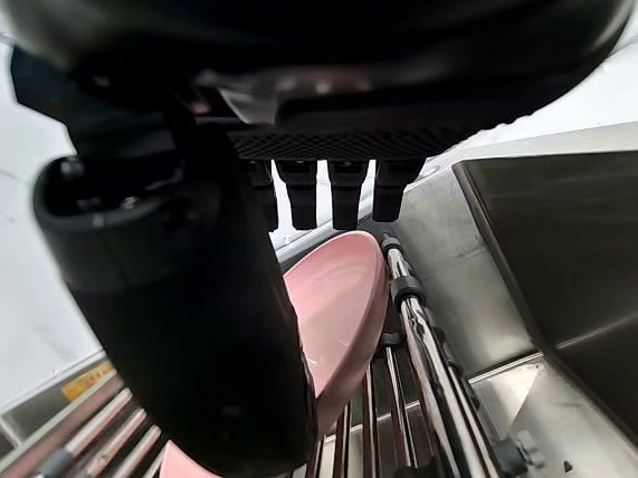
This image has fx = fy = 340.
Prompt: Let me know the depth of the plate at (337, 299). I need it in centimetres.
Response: 24.3 centimetres.

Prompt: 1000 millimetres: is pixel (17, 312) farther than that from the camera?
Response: Nope.

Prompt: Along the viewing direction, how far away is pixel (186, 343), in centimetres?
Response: 5.3 centimetres.

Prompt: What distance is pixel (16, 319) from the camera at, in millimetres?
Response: 601 millimetres.

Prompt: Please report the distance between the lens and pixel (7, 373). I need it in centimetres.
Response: 63.2 centimetres.

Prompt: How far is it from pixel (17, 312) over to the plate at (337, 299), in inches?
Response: 25.8 inches.

